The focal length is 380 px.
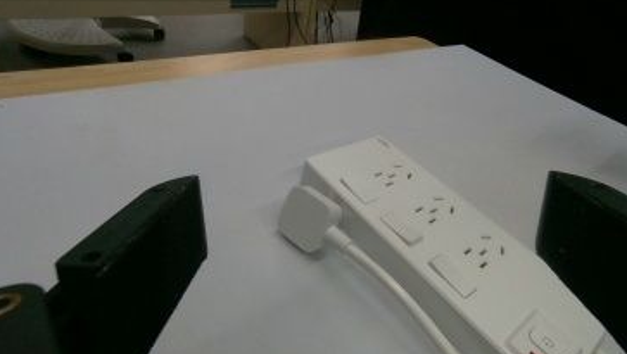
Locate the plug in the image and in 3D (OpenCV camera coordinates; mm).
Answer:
(308, 218), at (-3, 26, 242)

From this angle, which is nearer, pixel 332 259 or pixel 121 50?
pixel 332 259

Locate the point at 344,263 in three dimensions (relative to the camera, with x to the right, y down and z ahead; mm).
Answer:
(21, 57, 248)

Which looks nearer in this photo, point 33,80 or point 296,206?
point 296,206

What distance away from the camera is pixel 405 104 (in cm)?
44.7

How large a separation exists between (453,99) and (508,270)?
11.99 inches

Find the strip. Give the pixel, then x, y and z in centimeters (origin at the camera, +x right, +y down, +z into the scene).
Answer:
(449, 263), at (8.5, 5.4, 23.0)

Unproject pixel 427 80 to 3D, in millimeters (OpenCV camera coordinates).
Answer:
(162, -137, 519)

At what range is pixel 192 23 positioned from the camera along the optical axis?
2017mm

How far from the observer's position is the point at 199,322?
0.203 meters

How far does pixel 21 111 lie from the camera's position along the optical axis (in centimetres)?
31.9

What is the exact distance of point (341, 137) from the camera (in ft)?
1.202

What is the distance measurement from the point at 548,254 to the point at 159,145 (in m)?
0.292

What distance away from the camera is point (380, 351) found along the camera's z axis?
20.5 cm

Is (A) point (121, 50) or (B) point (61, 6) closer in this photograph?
(B) point (61, 6)

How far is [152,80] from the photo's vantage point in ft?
1.338

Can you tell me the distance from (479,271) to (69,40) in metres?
1.667

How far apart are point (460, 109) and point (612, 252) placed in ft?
1.387

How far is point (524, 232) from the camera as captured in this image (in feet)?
0.985
